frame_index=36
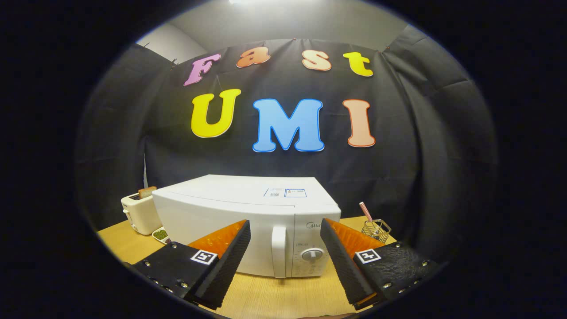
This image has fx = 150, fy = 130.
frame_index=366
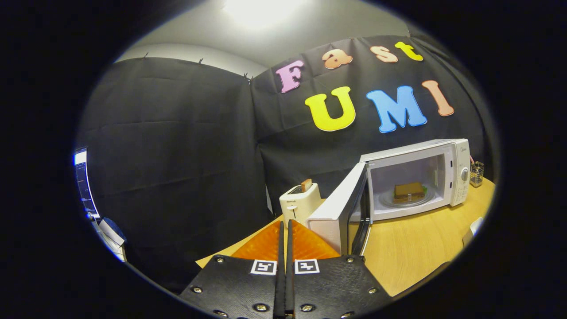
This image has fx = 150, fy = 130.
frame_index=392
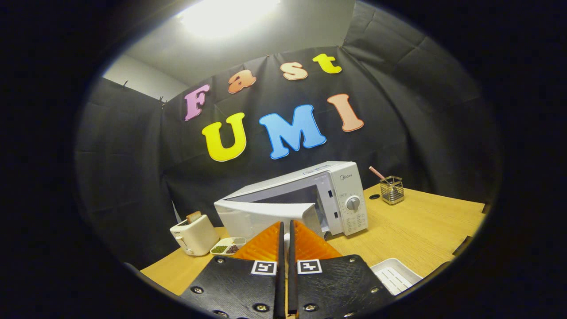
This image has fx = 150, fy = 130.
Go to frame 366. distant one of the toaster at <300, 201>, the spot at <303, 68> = spot at <303, 68>
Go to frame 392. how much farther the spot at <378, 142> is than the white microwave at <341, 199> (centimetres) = 39.0
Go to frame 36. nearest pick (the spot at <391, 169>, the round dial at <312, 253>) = round dial at <312, 253>
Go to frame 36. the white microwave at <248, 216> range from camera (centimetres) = 20.0
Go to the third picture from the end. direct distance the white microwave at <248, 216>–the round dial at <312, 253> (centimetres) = 13.3
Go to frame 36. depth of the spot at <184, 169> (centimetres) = 69.9
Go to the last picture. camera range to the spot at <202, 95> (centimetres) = 90.8
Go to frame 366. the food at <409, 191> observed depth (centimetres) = 36.8
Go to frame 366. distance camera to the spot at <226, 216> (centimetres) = 82.6
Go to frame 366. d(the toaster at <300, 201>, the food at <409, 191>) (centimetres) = 40.9
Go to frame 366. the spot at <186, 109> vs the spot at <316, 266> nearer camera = spot at <316, 266>
